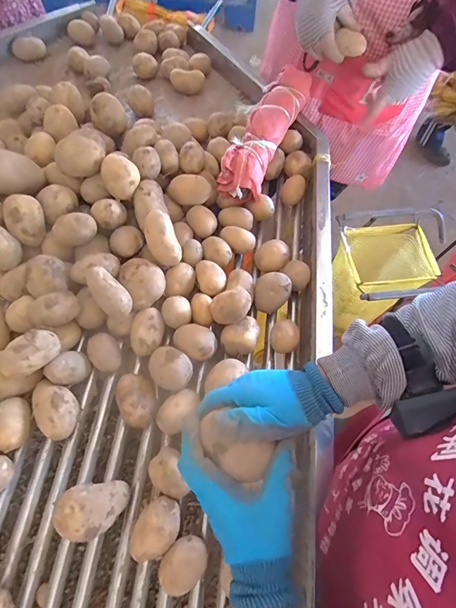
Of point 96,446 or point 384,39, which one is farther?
point 384,39

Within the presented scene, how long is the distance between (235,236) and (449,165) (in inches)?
72.69

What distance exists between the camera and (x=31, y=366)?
0.463m

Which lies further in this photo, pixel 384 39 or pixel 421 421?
pixel 384 39

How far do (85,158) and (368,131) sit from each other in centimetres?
74.9

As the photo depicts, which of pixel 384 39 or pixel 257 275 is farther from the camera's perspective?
pixel 384 39

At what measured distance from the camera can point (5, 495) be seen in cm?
46.8

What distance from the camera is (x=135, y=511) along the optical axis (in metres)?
0.471

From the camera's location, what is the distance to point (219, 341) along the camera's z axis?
54.4cm

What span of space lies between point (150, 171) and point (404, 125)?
2.450 ft

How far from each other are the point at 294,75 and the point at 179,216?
1.291 ft

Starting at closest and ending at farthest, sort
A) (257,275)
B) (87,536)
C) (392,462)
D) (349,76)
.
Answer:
(392,462) < (87,536) < (257,275) < (349,76)

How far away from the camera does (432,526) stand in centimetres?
23.0

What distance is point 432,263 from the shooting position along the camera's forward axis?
2.519ft

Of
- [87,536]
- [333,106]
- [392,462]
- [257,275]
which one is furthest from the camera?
[333,106]

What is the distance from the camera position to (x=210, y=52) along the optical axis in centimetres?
92.5

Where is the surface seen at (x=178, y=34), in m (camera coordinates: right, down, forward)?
(-0.137, -0.748, 0.959)

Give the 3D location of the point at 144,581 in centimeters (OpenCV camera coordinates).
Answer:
(-10.4, 34.5, 43.1)

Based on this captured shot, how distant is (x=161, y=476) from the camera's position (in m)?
0.448

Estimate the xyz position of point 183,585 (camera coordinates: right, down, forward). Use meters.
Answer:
(-0.053, 0.333, 0.409)

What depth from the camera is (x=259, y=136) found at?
653mm

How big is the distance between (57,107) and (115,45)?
464 millimetres

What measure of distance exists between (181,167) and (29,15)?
705mm
